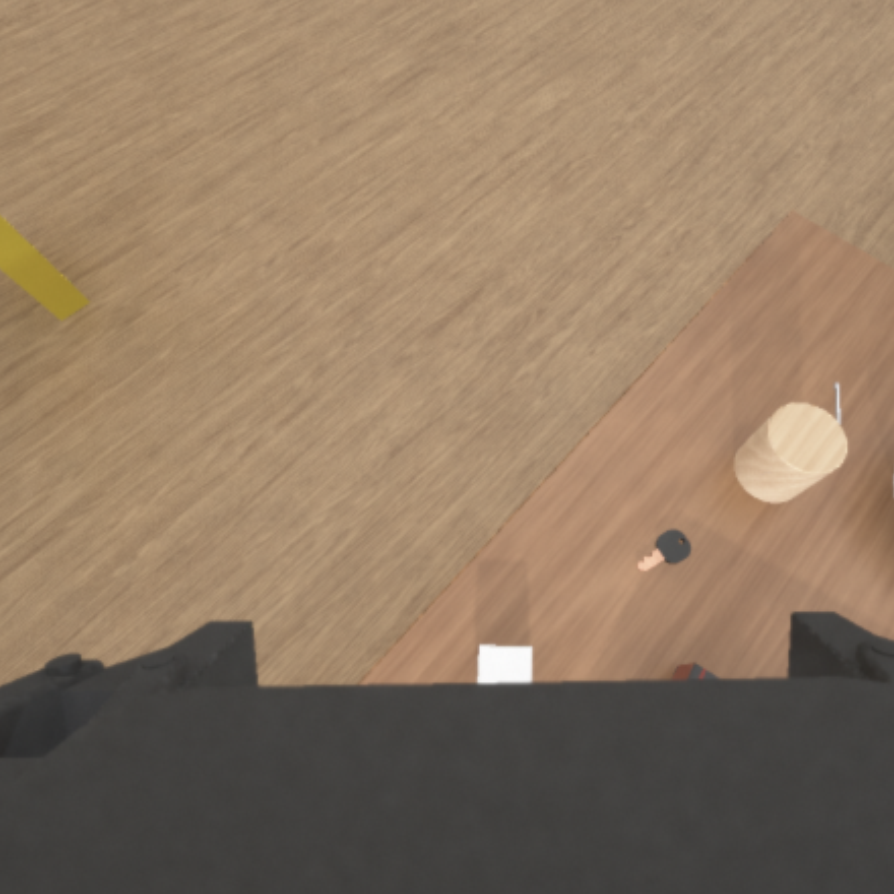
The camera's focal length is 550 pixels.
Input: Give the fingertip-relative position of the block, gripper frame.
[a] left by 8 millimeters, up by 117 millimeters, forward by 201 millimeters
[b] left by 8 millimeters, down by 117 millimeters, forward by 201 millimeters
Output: [b]
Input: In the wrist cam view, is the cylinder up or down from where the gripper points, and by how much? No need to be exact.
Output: up by 4 millimeters
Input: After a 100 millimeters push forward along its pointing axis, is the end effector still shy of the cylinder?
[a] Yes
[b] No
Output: [a]
